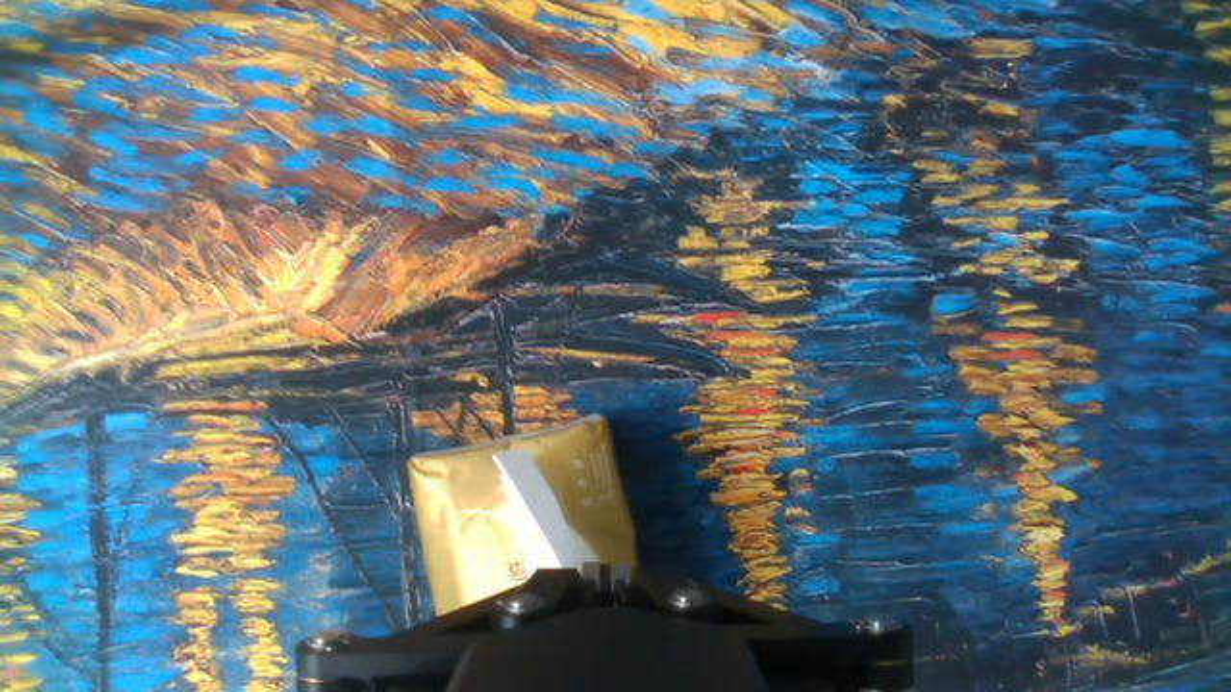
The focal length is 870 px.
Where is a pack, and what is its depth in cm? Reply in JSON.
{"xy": [472, 529], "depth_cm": 36.2}
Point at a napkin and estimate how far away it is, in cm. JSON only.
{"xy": [545, 508], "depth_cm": 31.9}
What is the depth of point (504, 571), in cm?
35.7
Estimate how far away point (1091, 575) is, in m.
0.427
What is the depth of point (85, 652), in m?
0.407
